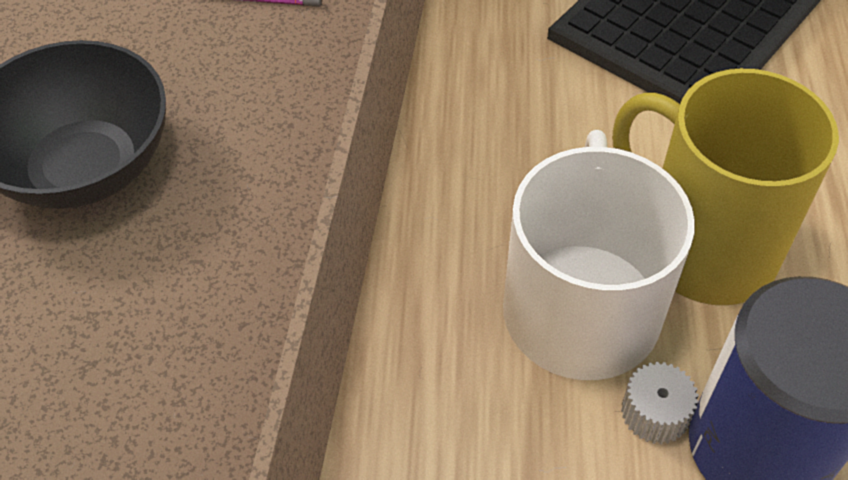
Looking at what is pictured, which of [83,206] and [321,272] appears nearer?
[321,272]

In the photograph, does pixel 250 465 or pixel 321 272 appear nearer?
pixel 321 272

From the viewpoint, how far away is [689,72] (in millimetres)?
679

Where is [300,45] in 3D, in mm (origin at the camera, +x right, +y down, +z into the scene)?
(-85, -134, 716)

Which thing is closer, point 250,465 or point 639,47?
point 250,465

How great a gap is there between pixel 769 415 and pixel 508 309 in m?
0.164

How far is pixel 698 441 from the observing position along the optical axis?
52.2 cm

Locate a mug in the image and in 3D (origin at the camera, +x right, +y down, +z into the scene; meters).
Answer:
(750, 145), at (0.187, -0.054, 0.593)

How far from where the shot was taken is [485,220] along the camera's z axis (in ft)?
2.067

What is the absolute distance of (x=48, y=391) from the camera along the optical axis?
56.0 centimetres

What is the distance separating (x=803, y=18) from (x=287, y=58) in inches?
14.20

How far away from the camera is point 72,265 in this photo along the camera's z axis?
0.608 m

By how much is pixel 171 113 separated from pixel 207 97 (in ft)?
0.086

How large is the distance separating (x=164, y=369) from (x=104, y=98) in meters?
0.200

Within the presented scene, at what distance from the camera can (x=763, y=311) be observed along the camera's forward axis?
46.2cm

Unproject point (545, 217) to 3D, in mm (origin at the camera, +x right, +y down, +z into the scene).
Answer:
(68, -13, 580)

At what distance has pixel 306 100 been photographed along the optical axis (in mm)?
685

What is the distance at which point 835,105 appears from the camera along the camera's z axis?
26.94 inches
